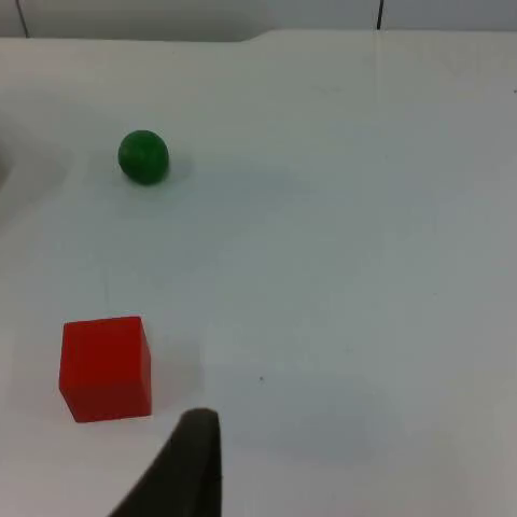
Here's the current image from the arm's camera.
Query: Hey, how wide's the green ball (cm)? Round it. Don't use digits.
Result: four centimetres
